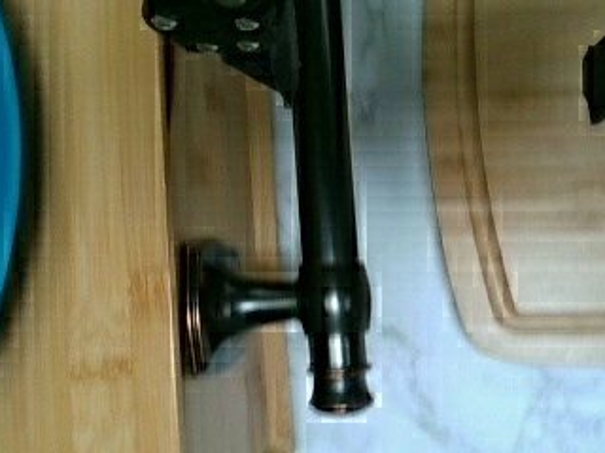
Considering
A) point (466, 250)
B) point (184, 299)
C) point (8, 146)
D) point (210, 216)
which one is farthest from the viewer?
point (466, 250)

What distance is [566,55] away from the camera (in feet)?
0.864

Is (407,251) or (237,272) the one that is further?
(407,251)

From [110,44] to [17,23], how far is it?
0.115 ft

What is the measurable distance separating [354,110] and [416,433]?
0.547 feet

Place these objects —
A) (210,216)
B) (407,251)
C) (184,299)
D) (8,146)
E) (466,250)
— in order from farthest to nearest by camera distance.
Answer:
(407,251) → (466,250) → (210,216) → (184,299) → (8,146)

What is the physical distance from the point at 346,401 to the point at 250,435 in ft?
0.231

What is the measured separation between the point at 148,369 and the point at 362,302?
0.076 m

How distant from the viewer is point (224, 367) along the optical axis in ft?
0.753

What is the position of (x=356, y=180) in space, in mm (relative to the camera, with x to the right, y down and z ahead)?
(28, -24, 301)

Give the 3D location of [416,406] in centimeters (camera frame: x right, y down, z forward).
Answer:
(5.7, 9.0, 29.0)

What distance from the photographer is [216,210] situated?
241 mm

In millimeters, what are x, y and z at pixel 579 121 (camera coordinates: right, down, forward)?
(125, -48, 261)

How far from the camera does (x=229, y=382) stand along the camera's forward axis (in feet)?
0.786

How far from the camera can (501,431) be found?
0.918 feet

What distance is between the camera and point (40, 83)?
19.6 centimetres

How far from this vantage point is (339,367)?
209mm

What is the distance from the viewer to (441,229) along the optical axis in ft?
0.896

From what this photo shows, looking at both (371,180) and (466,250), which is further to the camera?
(371,180)

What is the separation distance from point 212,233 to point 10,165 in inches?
3.17

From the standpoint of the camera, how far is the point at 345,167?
0.711 ft

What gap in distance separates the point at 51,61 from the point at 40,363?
0.099 metres
